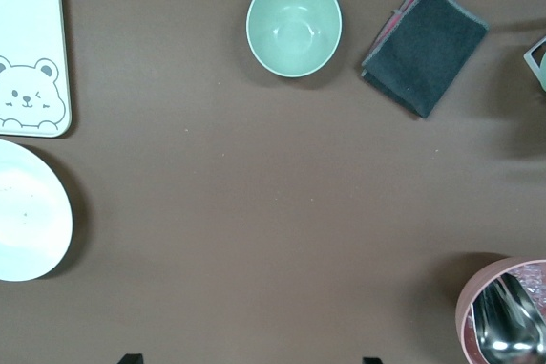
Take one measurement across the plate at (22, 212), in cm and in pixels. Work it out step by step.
True size ~ 21.4 cm
Opposite edges: (22, 147), (22, 280)
Size in pixels = 280 - 147 = 133 px
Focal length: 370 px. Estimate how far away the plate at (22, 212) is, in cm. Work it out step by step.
Distance from the camera = focal length * true size / size in pixels = 370 * 21.4 / 133 = 59.5 cm
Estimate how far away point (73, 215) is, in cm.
59.9
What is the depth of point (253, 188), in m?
0.571
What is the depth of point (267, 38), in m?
0.499
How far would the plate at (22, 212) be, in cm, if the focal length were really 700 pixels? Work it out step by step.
Distance from the camera = focal length * true size / size in pixels = 700 * 21.4 / 133 = 112.6 cm
